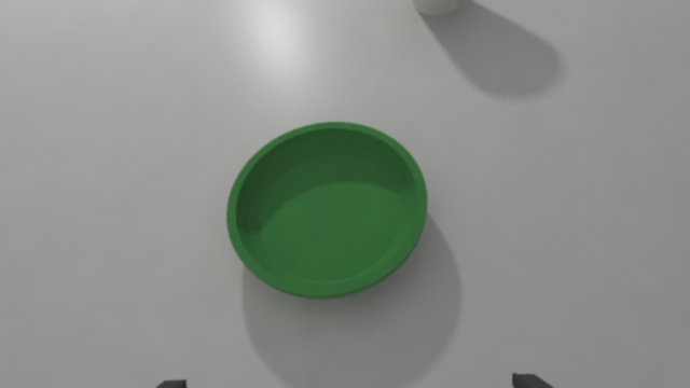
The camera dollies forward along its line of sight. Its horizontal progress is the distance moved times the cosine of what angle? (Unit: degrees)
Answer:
About 57°.
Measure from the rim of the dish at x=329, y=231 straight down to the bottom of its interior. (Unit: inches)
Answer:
About 0.5 in.
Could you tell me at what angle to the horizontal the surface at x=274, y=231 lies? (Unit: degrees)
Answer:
About 0°.
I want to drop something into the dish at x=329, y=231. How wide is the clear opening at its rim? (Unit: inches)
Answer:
About 3.2 in.
